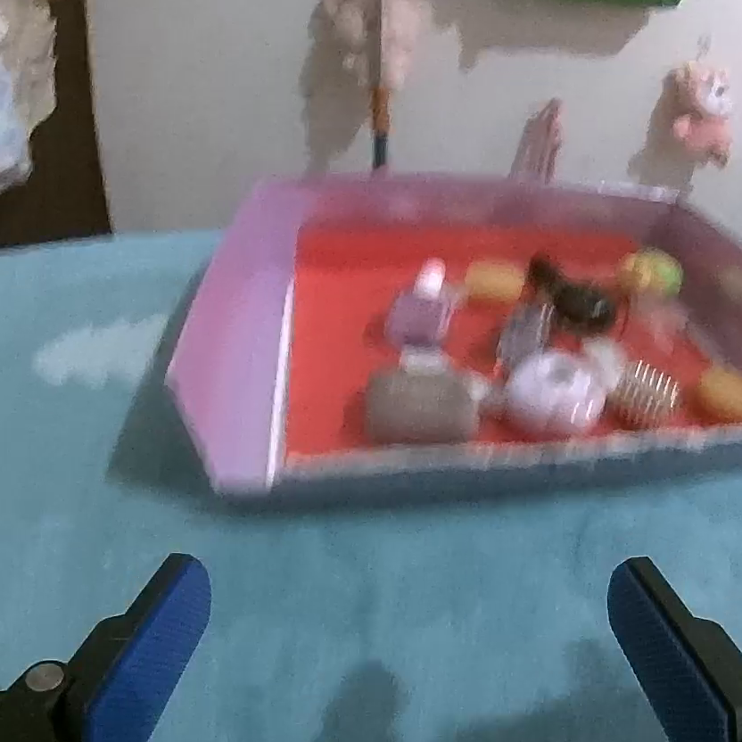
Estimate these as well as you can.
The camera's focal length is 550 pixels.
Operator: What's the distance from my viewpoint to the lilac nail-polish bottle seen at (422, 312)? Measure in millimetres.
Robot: 302 millimetres.
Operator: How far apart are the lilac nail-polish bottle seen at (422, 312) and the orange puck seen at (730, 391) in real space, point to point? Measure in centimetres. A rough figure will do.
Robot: 18 centimetres.
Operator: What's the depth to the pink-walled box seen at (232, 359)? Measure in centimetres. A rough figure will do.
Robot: 24 centimetres.
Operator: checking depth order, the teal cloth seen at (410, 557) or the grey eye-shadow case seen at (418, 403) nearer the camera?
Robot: The teal cloth.
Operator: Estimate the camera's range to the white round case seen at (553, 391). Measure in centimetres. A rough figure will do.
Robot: 24 centimetres.
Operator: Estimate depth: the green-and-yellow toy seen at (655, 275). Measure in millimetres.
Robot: 333 millimetres.
